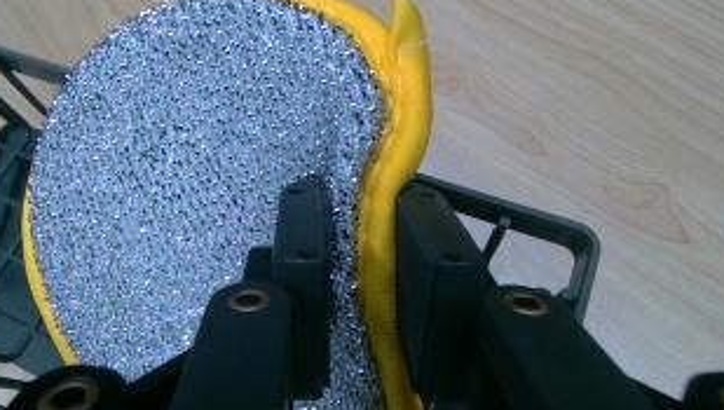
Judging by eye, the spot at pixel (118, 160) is 0.114 metres from the camera.
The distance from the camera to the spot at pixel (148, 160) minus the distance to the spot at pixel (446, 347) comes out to 0.033 metres.
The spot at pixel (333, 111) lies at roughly 0.096 metres from the camera.
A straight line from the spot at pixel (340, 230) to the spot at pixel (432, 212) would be 0.017 metres long.
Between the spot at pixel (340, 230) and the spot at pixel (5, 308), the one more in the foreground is the spot at pixel (340, 230).
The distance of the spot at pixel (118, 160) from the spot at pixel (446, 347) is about 0.084 metres.
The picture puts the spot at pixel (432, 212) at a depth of 0.090 metres.
